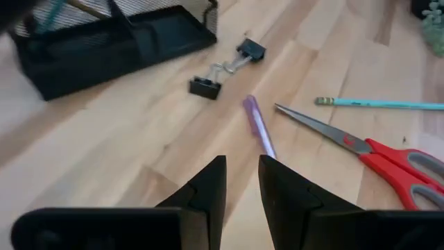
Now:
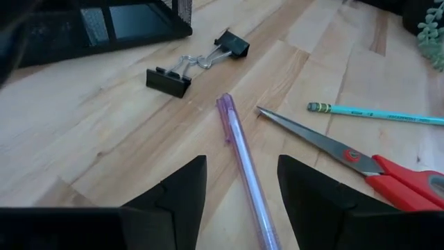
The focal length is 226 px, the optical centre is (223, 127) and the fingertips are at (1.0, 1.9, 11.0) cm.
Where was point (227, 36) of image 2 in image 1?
[247, 43]
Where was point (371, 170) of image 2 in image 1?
[363, 150]
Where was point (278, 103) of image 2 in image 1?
[291, 99]
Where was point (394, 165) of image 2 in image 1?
[381, 146]
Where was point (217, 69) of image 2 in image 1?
[241, 72]
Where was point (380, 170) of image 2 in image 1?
[370, 150]
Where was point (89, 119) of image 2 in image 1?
[153, 121]
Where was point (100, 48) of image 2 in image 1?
[149, 62]
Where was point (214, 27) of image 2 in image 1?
[236, 30]
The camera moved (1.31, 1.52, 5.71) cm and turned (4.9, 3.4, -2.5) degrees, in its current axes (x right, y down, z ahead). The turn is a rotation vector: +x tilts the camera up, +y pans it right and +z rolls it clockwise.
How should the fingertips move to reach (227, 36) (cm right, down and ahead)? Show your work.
Match in image 1: (247, 43)
Lens distortion: small
Without the rotation = (247, 43) rotated by (-4.9, -3.4, 2.5) degrees = (236, 66)
Disparity in y = 66 - 36 = 30 px
Pixels from centre = 66 - 127 = -61 px
Depth = (focal length * move down - pixels from centre * move ahead) / disparity = (226 * 1.52 - (-61) * 5.71) / 30 = (343.52 - (-348.31)) / 30 = 691.83 / 30 = 23.1 cm
Right of the camera = (x - centre x) * depth / focal length = (227 - 223) * 23.1 / 226 = 0.4 cm
Down from the camera = (y - centre y) * depth / focal length = (36 - 127) * 23.1 / 226 = -9.3 cm
Offset = (right, down, depth) - fingertips = (0.4, -9.3, 23.1) - (1.0, 1.9, 11.0) = (-0.6, -11.2, 12.1) cm
Between the fingers? no
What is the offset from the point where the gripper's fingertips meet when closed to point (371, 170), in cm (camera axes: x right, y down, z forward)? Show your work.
Match in image 1: (363, 150)
Lens distortion: small
Without the rotation = (363, 150) rotated by (-4.9, -3.4, 2.5) degrees = (345, 174)
Disparity in x = 345 - 371 = -26 px
Pixels from centre = 345 - 223 = 122 px
Depth = (focal length * move right - pixels from centre * move ahead) / disparity = (226 * 1.31 - 122 * 5.71) / (-26) = (296.06 - 696.62) / (-26) = -400.56 / (-26) = 15.4 cm
Right of the camera = (x - centre x) * depth / focal length = (371 - 223) * 15.4 / 226 = 10.1 cm
Down from the camera = (y - centre y) * depth / focal length = (170 - 127) * 15.4 / 226 = 2.9 cm
Offset = (right, down, depth) - fingertips = (10.1, 2.9, 15.4) - (1.0, 1.9, 11.0) = (9.1, 1.0, 4.4) cm
Between the fingers? no
